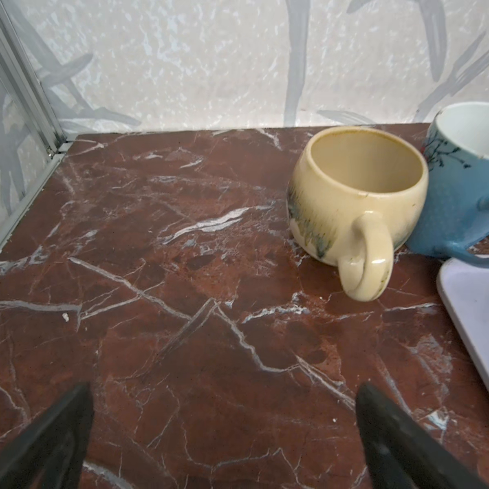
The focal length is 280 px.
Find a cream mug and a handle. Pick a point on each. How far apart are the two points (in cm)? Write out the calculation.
Cream mug: pixel (360, 155), depth ≈ 24.0 cm
Handle: pixel (366, 276), depth ≈ 16.9 cm
Offset across the image ≈ 9.6 cm
Depth offset = 24.0 − 16.9 = 7.1 cm
Straight-line distance = √(offset across the image² + depth offset²) = √(9.6² + 7.1²) = 11.9 cm
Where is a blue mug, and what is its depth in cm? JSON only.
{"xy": [480, 158], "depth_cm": 17.5}
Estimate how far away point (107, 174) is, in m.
0.357
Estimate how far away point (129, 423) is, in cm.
18.1
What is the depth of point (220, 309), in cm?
22.9
